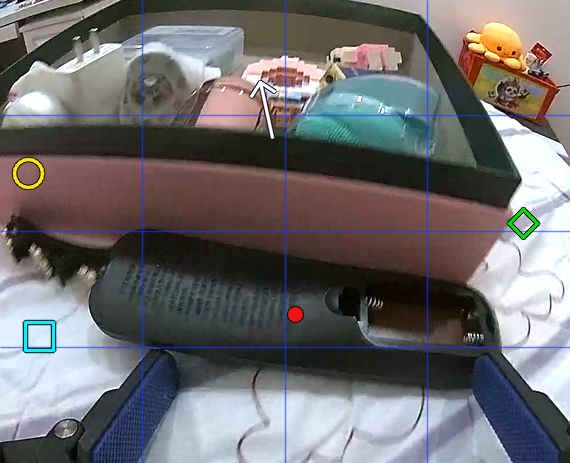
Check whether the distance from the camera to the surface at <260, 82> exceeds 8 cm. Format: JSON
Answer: {"result": true}
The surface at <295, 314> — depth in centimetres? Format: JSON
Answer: {"result_cm": 10.8}
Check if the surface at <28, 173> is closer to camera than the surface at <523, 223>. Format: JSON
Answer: {"result": true}
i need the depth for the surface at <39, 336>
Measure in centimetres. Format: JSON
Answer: {"result_cm": 11.1}
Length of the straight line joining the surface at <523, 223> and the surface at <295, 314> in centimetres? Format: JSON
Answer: {"result_cm": 13.6}
